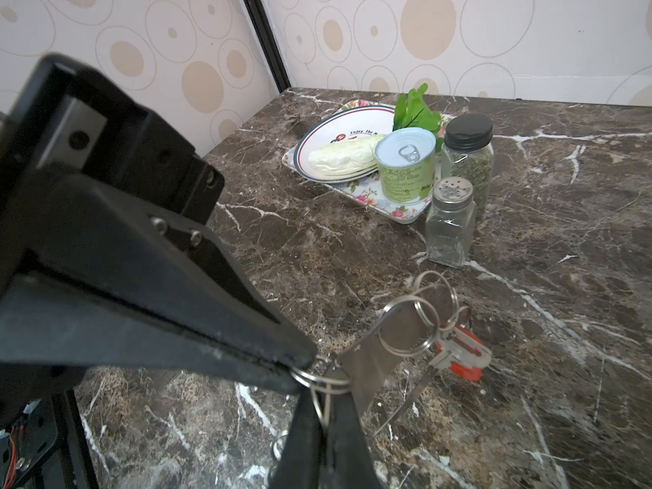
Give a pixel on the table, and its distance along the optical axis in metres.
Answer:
[571,297], 0.250 metres

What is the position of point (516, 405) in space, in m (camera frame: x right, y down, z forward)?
(0.149, 0.118, 0.216)

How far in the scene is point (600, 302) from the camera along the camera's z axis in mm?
241

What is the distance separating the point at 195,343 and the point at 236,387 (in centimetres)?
25.2

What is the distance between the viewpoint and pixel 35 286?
70 millimetres

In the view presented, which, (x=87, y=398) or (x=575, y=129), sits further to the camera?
(x=575, y=129)

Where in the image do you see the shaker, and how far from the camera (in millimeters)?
[450,228], 262 millimeters

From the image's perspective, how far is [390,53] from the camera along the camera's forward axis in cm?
56.7

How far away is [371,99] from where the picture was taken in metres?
0.590

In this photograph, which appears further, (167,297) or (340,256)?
(340,256)

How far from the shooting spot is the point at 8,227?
72 millimetres

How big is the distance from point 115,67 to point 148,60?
0.065m

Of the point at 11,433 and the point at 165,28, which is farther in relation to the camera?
the point at 165,28

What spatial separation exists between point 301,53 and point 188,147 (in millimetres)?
727

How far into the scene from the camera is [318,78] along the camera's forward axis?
2.404 feet

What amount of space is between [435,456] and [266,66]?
0.885 metres

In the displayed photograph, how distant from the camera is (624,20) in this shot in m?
0.348

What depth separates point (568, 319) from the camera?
0.240m

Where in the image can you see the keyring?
(328, 380)

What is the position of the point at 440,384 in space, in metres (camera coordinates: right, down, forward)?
(0.100, 0.114, 0.240)

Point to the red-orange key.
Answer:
(470, 368)
